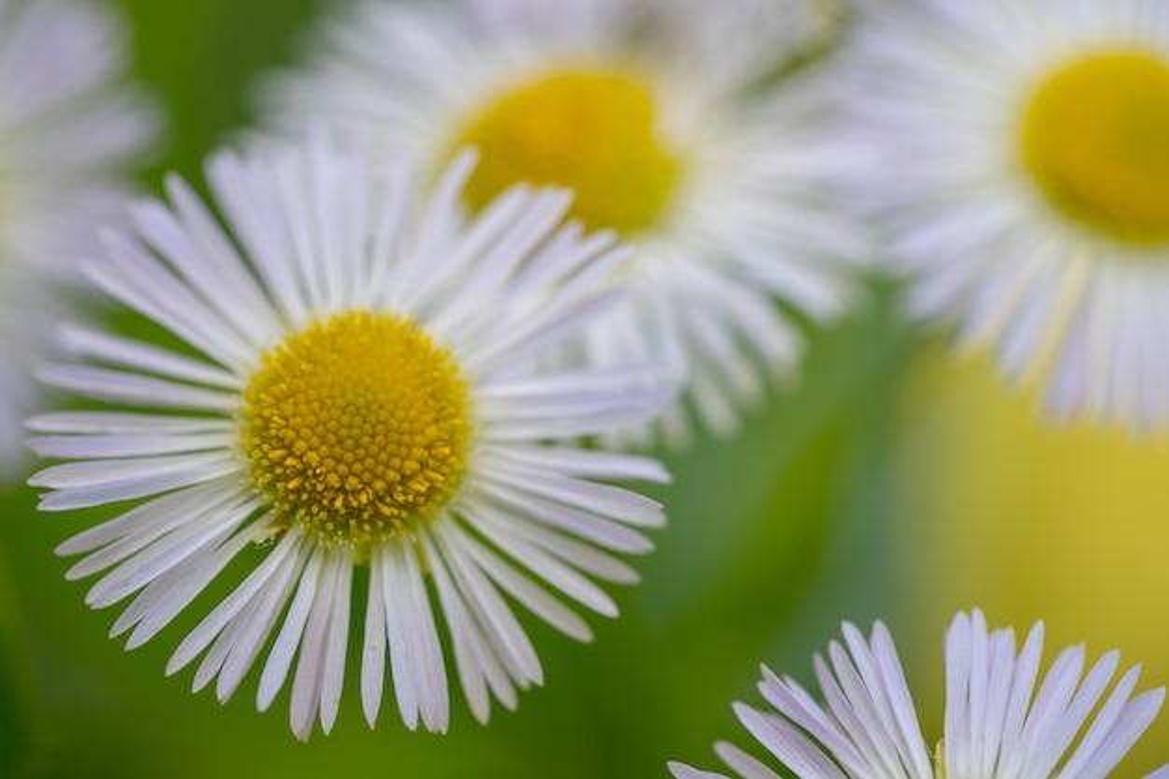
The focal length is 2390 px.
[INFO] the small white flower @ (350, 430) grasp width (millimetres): 17
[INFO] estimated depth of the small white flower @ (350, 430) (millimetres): 66
